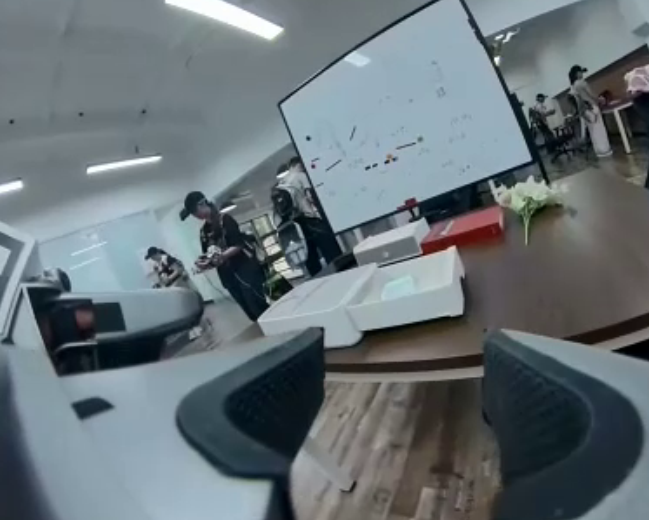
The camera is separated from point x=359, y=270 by 666 mm.
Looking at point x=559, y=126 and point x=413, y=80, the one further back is point x=559, y=126.
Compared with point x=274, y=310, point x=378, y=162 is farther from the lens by 592 mm.
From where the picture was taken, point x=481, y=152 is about 943 mm away.
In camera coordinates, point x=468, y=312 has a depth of 395 mm.
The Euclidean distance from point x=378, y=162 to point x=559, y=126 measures 4004 mm.
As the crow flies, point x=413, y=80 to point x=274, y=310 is 1116 mm.
